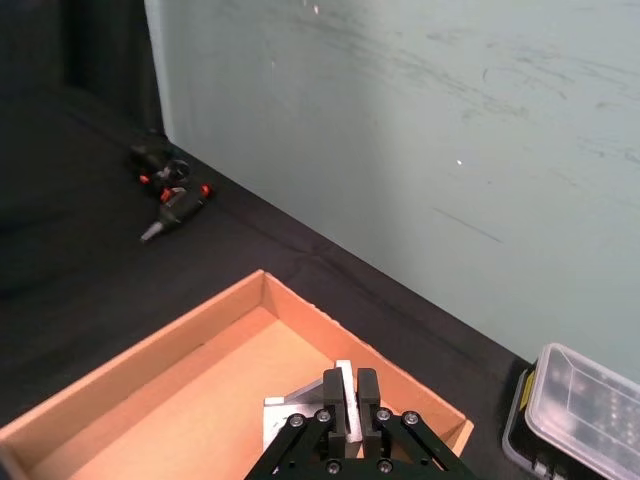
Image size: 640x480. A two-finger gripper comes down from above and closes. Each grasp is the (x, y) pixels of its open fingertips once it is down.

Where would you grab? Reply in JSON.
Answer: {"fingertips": [[135, 180], [202, 175]]}

